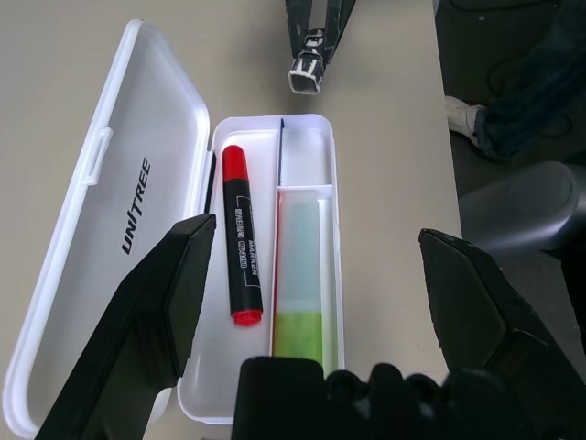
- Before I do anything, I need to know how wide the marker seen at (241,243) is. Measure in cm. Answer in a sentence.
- I'd estimate 1.7 cm.
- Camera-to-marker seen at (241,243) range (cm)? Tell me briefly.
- Approximately 21.6 cm.
